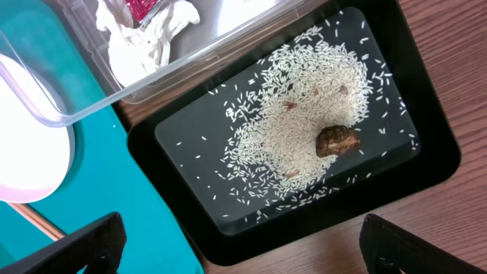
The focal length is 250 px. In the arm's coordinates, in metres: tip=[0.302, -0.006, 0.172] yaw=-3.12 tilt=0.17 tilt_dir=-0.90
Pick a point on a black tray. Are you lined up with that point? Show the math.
Black tray: at (232, 239)
Where the gripper would land: (259, 120)
Error right in the picture: about -0.029 m
Error up in the picture: about -0.152 m
Picture right, in the arm's axes = (cos(yaw), sin(yaw)) = (cos(-3.12), sin(-3.12)) = (-1.000, -0.022)
Picture up, in the arm's axes = (-sin(yaw), cos(yaw)) = (0.022, -1.000)
Move = error right * picture right + error up * picture up = -0.029 * (-1.000, -0.022) + (-0.152) * (0.022, -1.000) = (0.026, 0.153) m
New position = tip + move = (0.302, -0.006) + (0.026, 0.153) = (0.328, 0.147) m
Distance to move = sqrt(0.026^2 + 0.153^2) = 0.155 m
Lined up (within 0.02 m)? 0.155 >= 0.02, so no
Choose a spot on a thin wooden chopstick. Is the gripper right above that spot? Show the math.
Thin wooden chopstick: at (46, 227)
Where the gripper would land: (259, 120)
Error right in the picture: about -0.292 m
Error up in the picture: about -0.161 m
Picture right, in the arm's axes = (cos(yaw), sin(yaw)) = (cos(-3.12), sin(-3.12)) = (-1.000, -0.022)
Picture up, in the arm's axes = (-sin(yaw), cos(yaw)) = (0.022, -1.000)
Move = error right * picture right + error up * picture up = -0.292 * (-1.000, -0.022) + (-0.161) * (0.022, -1.000) = (0.288, 0.167) m
New position = tip + move = (0.302, -0.006) + (0.288, 0.167) = (0.590, 0.161) m
Distance to move = sqrt(0.288^2 + 0.167^2) = 0.333 m
Lined up (within 0.02 m)? 0.333 >= 0.02, so no
